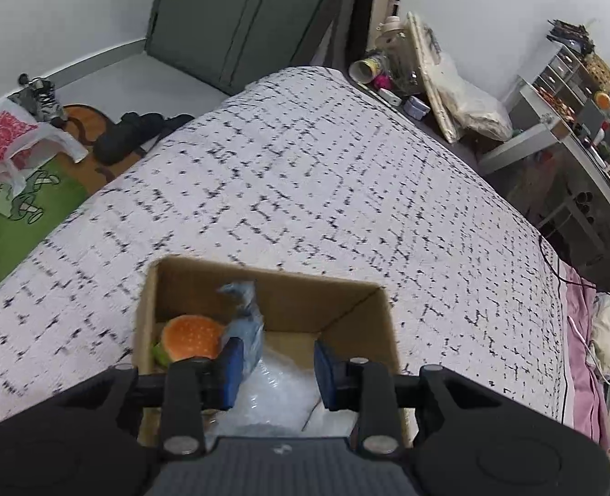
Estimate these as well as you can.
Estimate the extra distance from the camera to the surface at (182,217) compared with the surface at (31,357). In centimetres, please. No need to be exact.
13 centimeters
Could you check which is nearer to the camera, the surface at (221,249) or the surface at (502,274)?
the surface at (221,249)
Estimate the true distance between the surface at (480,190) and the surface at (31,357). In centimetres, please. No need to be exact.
69 centimeters
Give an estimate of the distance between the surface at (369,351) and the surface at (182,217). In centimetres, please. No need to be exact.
20 centimeters
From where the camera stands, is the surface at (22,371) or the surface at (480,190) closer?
the surface at (22,371)
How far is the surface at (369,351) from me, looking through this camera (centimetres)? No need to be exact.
22 centimeters
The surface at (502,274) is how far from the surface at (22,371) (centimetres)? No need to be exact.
60 centimeters
